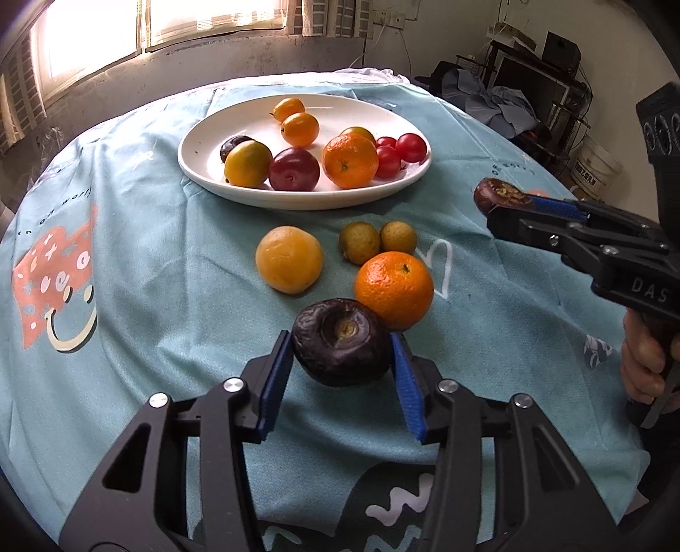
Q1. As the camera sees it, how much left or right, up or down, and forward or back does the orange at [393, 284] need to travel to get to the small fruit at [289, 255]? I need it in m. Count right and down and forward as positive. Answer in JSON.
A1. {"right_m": -0.054, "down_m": -0.015, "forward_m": 0.007}

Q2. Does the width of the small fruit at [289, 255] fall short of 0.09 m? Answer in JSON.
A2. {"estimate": true}

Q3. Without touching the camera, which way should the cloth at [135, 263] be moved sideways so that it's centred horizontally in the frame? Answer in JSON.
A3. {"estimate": "right"}

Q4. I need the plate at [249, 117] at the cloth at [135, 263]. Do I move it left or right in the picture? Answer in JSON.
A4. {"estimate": "left"}

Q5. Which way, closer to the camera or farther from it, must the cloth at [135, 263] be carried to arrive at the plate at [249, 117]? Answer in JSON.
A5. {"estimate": "farther"}

